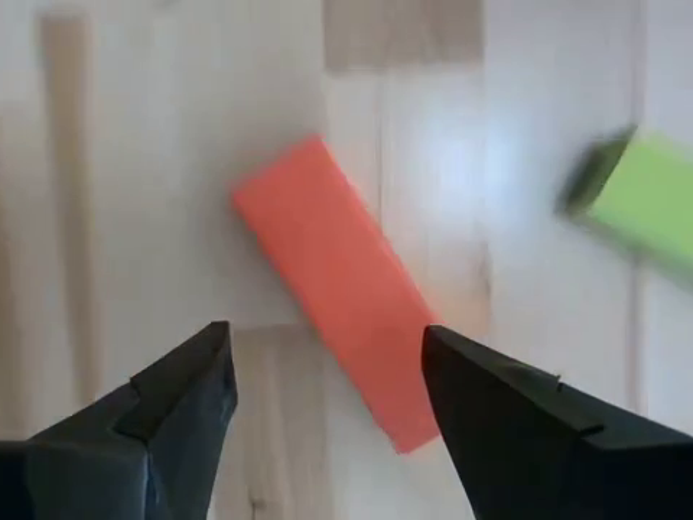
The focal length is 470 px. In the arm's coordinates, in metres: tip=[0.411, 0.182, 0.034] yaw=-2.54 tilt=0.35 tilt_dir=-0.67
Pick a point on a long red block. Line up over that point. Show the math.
Long red block: pixel (301, 208)
Spot straight below the gripper: (334, 328)
Error right in the picture ≈ -0.010 m
Error up in the picture ≈ 0.032 m
Picture right, in the arm's axes = (cos(yaw), sin(yaw)) = (cos(-2.54), sin(-2.54)) = (-0.824, -0.566)
Picture up, in the arm's axes = (-sin(yaw), cos(yaw)) = (0.566, -0.824)
Move = error right × picture right + error up × picture up = -0.010 × (-0.824, -0.566) + 0.032 × (0.566, -0.824) = (0.026, -0.021) m
Target = tip + move = (0.411, 0.182) + (0.026, -0.021) = (0.437, 0.161) m
Distance to move = √(0.026² + (-0.021)²) = 0.033 m
Lined up before the move (within 0.02 m)? 0.033 ≥ 0.02, so no
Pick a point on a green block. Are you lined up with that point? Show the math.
Green block: pixel (650, 192)
Spot straight below the gripper: (334, 328)
Error right in the picture ≈ 0.082 m
Error up in the picture ≈ 0.036 m
Picture right, in the arm's axes = (cos(yaw), sin(yaw)) = (cos(-2.54), sin(-2.54)) = (-0.824, -0.566)
Picture up, in the arm's axes = (-sin(yaw), cos(yaw)) = (0.566, -0.824)
Move = error right × picture right + error up × picture up = 0.082 × (-0.824, -0.566) + 0.036 × (0.566, -0.824) = (-0.047, -0.076) m
Target = tip + move = (0.411, 0.182) + (-0.047, -0.076) = (0.364, 0.106) m
Distance to move = √((-0.047)² + (-0.076)²) = 0.089 m
Lined up (within 0.02 m)? 0.089 ≥ 0.02, so no
